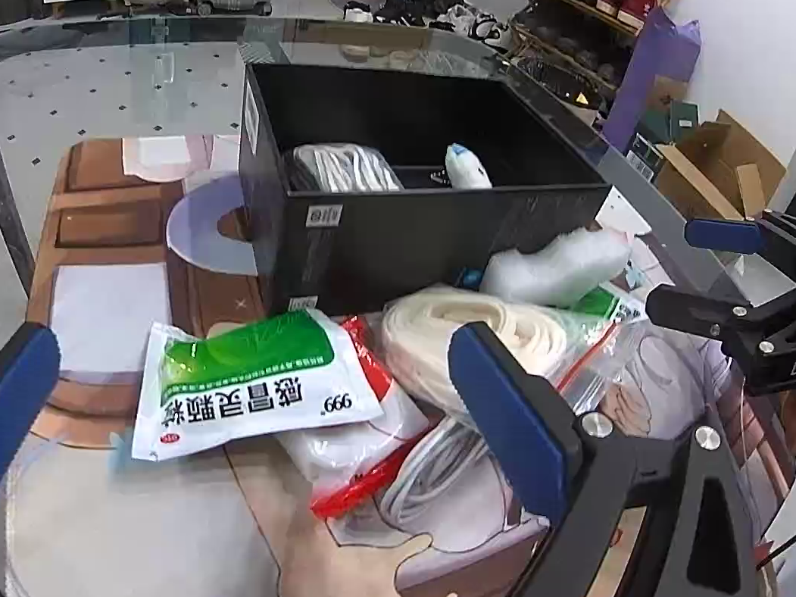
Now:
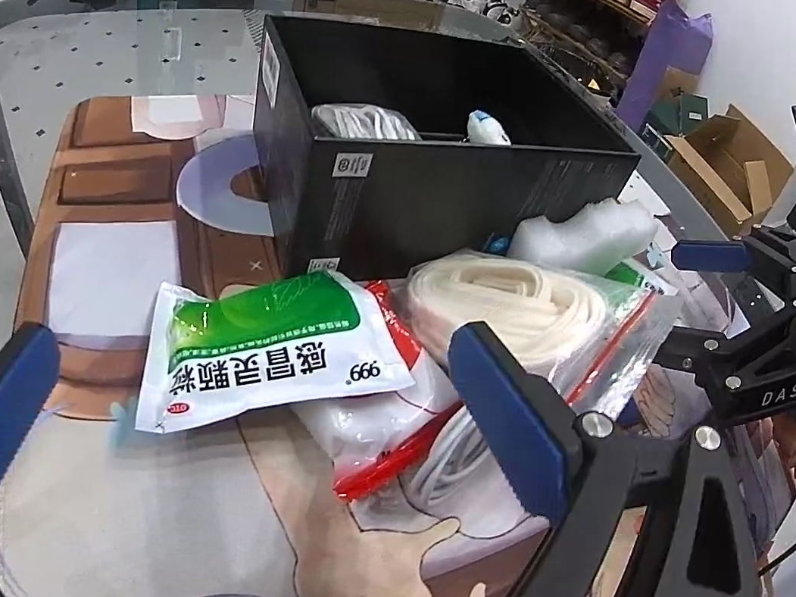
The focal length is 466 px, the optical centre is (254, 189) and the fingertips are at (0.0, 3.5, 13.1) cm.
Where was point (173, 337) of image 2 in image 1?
[164, 374]
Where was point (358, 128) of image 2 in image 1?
[337, 169]
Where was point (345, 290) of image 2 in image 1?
[321, 328]
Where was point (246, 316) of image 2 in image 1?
[230, 354]
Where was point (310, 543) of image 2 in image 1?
[291, 557]
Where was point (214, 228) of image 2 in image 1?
[202, 269]
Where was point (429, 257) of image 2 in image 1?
[403, 292]
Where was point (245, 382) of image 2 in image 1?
[228, 414]
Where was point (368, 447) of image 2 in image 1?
[342, 471]
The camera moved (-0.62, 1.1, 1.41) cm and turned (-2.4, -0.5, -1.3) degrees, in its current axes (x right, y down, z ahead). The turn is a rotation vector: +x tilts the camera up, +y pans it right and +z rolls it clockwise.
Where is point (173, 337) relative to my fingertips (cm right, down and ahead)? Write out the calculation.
Match in image 1: (164, 374)
Lens distortion: too large to triangulate
Depth ≈ 15.3 cm
Right of the camera ≈ -2.8 cm
Down from the camera ≈ 5.1 cm
Offset = (right, down, depth) − fingertips = (-2.8, 5.1, 15.3) − (0.0, 3.5, 13.1) = (-2.8, 1.6, 2.2) cm
Is that point where the fingertips would close? no
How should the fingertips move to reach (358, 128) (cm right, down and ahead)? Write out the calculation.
Match in image 1: (337, 169)
Lens distortion: small
Without the rotation = (337, 169) rotated by (2.4, 0.5, 1.3) degrees = (342, 151)
Parallax in y = 151 − 128 = 23 px
Pixels from centre = 151 − 189 = -38 px
Depth = (focal length × move down − pixels from centre × move ahead) / parallax = (466 × 1.1 − (-38) × 1.41) / 23 = (512.6 − (-53.58)) / 23 = 566.18 / 23 = 24.6 cm
Right of the camera = (x − centre x) × depth / focal length = (358 − 254) × 24.6 / 466 = 5.5 cm
Down from the camera = (y − centre y) × depth / focal length = (128 − 189) × 24.6 / 466 = -3.2 cm
Offset = (right, down, depth) − fingertips = (5.5, -3.2, 24.6) − (0.0, 3.5, 13.1) = (5.5, -6.7, 11.5) cm
Is that point where the fingertips would close? no
